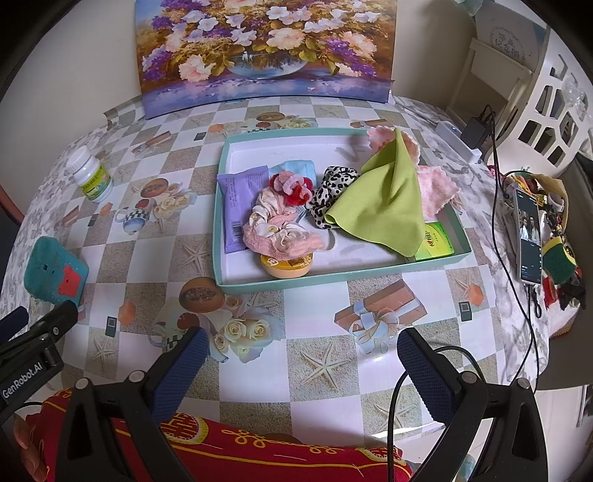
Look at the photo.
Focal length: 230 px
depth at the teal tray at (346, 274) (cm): 21.2
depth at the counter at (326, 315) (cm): 22.0
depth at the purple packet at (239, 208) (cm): 24.0
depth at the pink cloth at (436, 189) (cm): 26.5
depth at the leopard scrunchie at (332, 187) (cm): 23.3
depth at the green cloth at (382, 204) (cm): 23.3
